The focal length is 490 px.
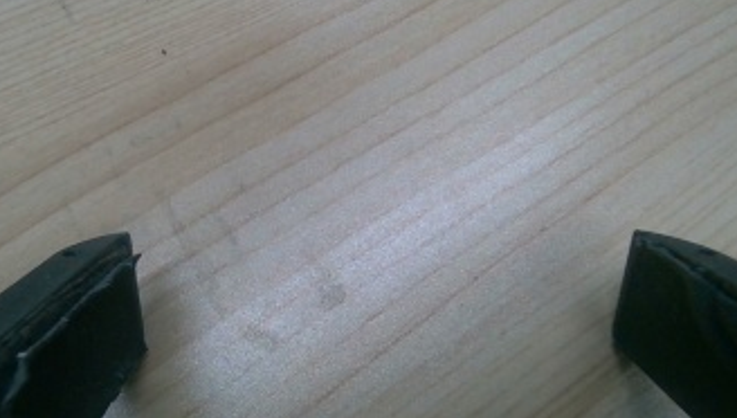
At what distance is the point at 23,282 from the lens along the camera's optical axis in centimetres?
6.3

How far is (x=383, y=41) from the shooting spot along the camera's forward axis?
0.12 metres

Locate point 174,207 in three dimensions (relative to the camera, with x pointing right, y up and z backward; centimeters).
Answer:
(-4.3, 0.0, -10.4)

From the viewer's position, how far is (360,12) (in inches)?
5.07

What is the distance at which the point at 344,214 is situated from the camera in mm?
106

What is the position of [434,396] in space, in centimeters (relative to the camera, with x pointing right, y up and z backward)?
(1.2, -3.6, -9.3)

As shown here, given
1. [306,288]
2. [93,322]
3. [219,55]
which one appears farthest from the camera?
[219,55]

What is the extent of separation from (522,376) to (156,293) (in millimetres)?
75

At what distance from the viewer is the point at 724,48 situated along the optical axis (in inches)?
5.20

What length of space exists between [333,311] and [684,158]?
8.8 centimetres

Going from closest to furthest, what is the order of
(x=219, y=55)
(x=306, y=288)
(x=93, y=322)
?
1. (x=93, y=322)
2. (x=306, y=288)
3. (x=219, y=55)

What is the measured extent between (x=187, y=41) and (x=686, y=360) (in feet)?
0.40

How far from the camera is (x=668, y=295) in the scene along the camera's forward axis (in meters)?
0.08

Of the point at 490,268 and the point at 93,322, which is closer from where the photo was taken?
the point at 93,322

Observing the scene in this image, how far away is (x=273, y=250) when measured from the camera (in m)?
0.10

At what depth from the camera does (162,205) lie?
104 mm

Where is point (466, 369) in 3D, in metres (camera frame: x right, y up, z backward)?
(0.019, -0.031, -0.096)

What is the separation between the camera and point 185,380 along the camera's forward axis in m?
0.09

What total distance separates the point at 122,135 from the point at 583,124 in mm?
108

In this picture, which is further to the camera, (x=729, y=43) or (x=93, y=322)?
(x=729, y=43)

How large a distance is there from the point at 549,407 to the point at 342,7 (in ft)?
0.34

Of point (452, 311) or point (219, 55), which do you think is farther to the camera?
point (219, 55)

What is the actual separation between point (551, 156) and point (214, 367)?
8.7cm
